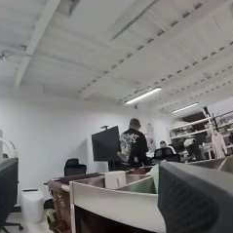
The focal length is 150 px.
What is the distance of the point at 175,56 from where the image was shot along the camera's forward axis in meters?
3.152

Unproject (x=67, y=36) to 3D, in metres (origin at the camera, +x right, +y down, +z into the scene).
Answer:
(-0.742, -1.256, 2.004)

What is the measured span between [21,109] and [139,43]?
2.955m

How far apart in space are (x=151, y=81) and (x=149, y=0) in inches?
117.80

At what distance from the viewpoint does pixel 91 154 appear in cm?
401.5

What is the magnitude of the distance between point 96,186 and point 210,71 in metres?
4.805

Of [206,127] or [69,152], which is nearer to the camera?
[69,152]

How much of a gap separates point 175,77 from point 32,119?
394.7 centimetres

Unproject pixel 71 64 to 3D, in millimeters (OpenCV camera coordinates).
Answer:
(-906, -1054, 2793)

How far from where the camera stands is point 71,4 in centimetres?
145.2

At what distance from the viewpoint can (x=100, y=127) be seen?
445.3cm

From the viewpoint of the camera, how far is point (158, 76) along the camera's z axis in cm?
404.9

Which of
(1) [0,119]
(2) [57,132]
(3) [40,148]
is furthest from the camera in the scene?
(2) [57,132]

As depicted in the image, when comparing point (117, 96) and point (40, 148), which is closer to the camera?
point (40, 148)

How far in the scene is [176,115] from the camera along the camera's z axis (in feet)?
19.047

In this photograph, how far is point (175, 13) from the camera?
1919mm

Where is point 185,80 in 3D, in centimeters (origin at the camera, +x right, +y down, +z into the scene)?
(216.1, -103.8, 439.9)

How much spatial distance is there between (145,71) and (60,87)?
2267mm

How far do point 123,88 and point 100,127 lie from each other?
1348mm

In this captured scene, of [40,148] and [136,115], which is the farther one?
[136,115]

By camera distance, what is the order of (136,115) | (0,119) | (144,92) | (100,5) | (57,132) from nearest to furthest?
(100,5), (0,119), (57,132), (144,92), (136,115)

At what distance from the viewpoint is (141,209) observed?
0.995ft

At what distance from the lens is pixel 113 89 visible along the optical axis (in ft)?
13.920
